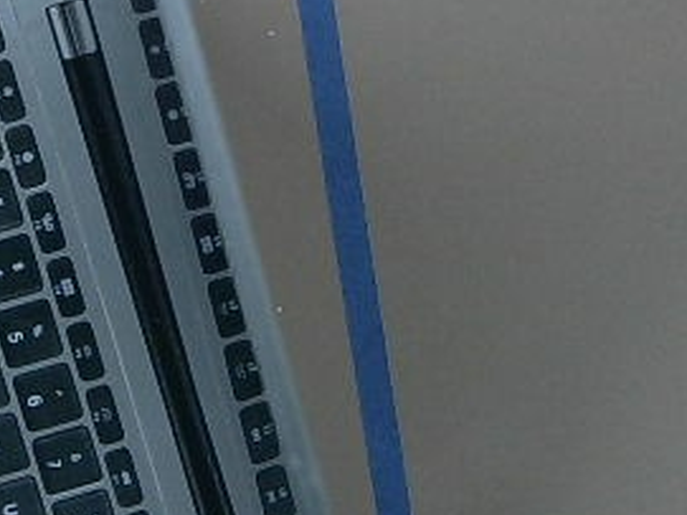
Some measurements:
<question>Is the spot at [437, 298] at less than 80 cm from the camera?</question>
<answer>Yep</answer>
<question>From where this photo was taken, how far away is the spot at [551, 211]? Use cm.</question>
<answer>35.6 cm</answer>
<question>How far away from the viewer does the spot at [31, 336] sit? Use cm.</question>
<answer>32.7 cm</answer>
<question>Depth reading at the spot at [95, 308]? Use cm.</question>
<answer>33.3 cm</answer>
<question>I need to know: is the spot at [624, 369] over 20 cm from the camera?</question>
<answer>Yep</answer>
